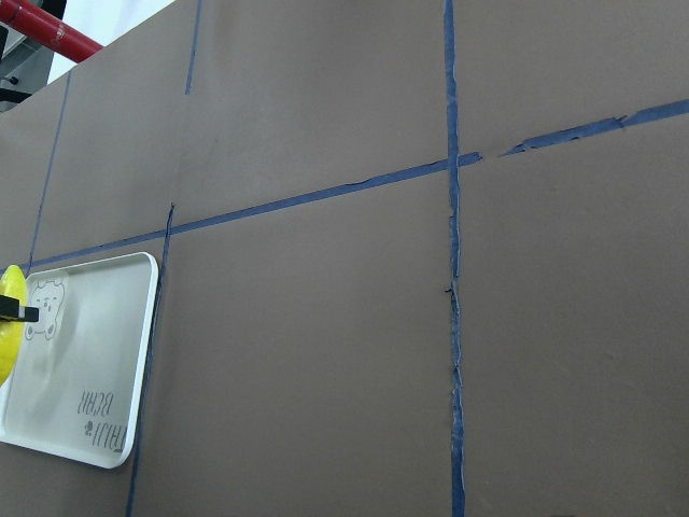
The distance from the camera to the spot at pixel (588, 500) is 31.3 cm.
By my estimate, the spot at pixel (530, 299) is 36.4 cm from the camera.
Subtracting the depth of the spot at pixel (535, 341) from that of the spot at pixel (176, 353) gives 23.2 cm.
Comparing the spot at pixel (59, 419) and the spot at pixel (657, 26), the smaller distance from the camera belongs to the spot at pixel (657, 26).
